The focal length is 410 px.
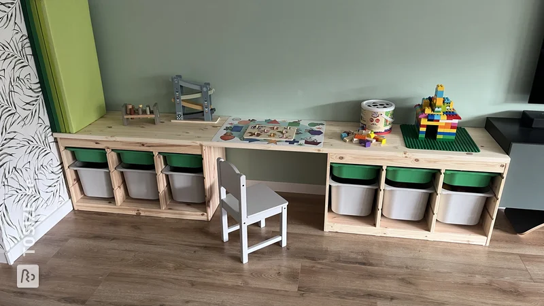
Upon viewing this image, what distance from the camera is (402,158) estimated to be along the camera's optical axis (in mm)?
2131

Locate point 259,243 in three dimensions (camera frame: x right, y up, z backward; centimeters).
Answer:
(-7, -49, -220)

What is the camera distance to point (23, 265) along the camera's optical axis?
7.04 ft

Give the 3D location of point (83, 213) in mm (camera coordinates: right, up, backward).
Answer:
(-1202, -383, -2607)

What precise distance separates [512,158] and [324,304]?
120cm

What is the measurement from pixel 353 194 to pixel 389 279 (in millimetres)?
510

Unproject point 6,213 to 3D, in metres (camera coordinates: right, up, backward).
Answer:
(-1.37, -0.31, -2.11)

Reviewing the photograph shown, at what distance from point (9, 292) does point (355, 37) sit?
2.22 m

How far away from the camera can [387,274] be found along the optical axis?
6.77 ft

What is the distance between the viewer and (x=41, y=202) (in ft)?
7.77

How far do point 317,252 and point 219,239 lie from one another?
1.83ft

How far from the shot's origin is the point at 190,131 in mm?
2434

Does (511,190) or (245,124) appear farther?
(245,124)

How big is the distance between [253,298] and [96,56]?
1.77 meters

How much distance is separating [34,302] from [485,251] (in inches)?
90.7

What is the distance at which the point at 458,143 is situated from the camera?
2203 millimetres

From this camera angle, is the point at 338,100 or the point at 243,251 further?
the point at 338,100

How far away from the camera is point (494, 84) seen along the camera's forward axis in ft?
7.66

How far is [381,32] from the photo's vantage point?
2.31 m

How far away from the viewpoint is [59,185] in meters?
2.53
